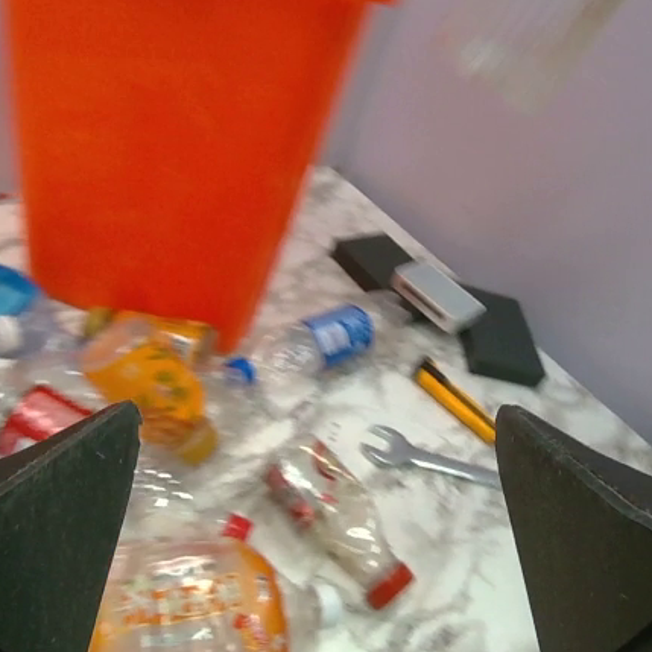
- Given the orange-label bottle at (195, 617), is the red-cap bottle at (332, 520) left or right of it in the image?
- right
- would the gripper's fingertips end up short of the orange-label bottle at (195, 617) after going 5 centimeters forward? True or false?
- false
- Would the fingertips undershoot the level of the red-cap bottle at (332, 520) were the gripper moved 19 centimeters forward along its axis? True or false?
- false
